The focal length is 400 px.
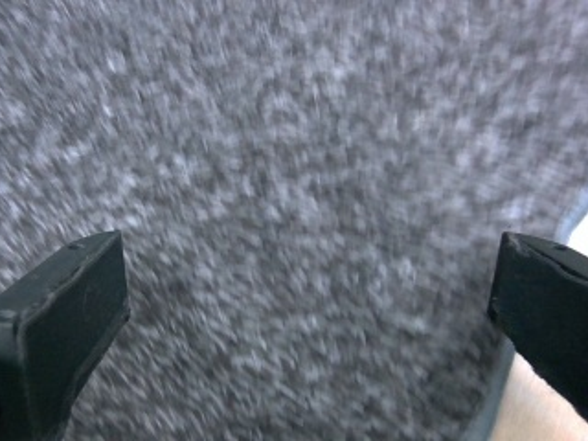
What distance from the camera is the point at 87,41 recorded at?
0.443ft

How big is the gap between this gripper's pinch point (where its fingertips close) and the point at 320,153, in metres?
0.03

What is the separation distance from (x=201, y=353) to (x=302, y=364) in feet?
0.09

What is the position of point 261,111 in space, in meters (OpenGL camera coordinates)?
(-0.010, 0.035, -0.127)

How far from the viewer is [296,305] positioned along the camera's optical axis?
0.349 feet

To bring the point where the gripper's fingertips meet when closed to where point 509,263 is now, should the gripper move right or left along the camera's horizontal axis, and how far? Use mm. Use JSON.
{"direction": "right", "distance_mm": 42}

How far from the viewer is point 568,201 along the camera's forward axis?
11.9 cm

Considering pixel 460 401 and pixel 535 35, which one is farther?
pixel 535 35

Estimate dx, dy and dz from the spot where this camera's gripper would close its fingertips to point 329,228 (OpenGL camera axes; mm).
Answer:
(8, 4, -1)

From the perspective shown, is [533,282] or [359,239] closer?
[533,282]

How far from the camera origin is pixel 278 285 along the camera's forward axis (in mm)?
108

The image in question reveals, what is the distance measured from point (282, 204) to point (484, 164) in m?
0.06

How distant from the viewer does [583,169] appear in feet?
0.40

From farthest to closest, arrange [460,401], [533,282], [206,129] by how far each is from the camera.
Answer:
[206,129], [460,401], [533,282]

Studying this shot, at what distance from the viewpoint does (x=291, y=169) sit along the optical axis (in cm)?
12.0

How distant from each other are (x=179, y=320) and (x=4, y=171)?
0.07 m

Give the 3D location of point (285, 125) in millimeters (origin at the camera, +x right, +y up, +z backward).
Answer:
(-3, 30, -125)

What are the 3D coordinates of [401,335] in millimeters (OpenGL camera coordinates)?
(28, -30, -105)

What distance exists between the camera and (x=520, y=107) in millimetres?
130

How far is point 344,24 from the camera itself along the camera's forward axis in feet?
0.46

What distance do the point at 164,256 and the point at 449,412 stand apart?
0.08 meters

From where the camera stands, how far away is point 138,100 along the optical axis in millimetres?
127

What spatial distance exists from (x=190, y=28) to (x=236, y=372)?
11.4cm

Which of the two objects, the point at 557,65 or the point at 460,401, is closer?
the point at 460,401

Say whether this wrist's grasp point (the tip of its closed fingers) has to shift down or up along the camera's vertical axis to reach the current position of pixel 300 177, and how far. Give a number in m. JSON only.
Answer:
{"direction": "up", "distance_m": 0.019}

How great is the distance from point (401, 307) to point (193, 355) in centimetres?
5.6

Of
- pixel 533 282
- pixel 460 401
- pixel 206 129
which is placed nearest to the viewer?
pixel 533 282
